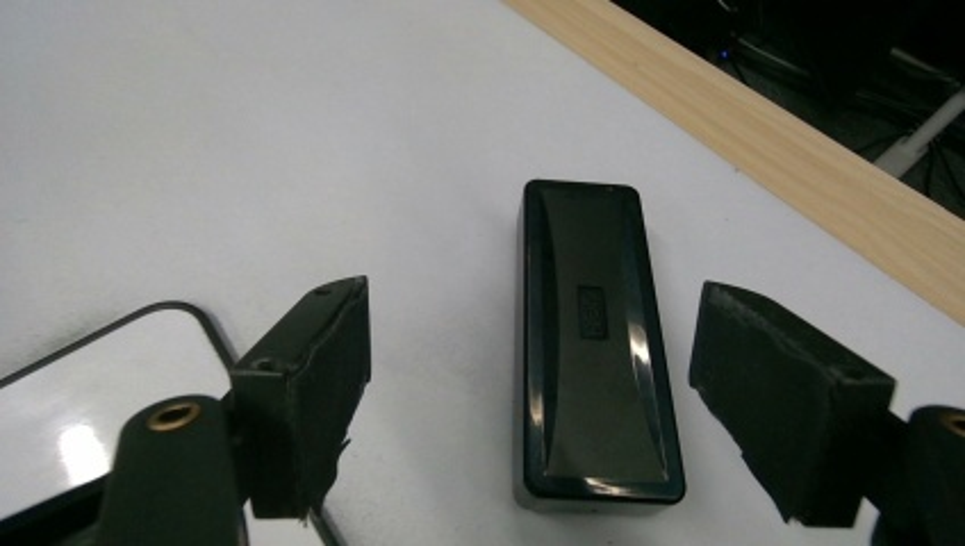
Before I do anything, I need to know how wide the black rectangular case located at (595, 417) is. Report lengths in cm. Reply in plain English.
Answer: That'd be about 4.9 centimetres.
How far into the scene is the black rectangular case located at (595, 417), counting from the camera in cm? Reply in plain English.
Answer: Looks like 15.5 centimetres.
